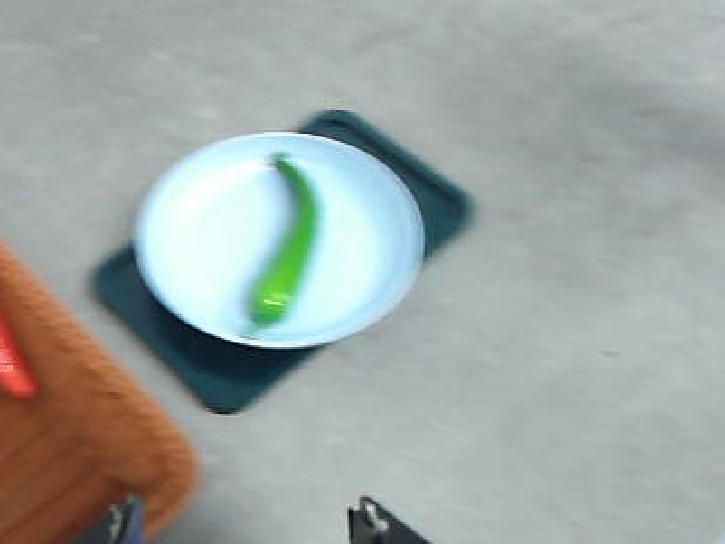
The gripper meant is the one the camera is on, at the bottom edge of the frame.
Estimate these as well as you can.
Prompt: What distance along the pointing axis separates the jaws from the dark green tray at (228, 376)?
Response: 406 mm

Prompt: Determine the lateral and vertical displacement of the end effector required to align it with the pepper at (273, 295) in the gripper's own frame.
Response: 18 mm right and 86 mm down

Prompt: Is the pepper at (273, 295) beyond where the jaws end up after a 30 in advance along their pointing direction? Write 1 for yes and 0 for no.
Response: 0

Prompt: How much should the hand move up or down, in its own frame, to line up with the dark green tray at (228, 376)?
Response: 134 mm down

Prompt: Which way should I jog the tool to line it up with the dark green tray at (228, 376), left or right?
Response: left

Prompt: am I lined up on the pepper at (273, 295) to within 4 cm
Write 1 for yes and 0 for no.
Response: 0

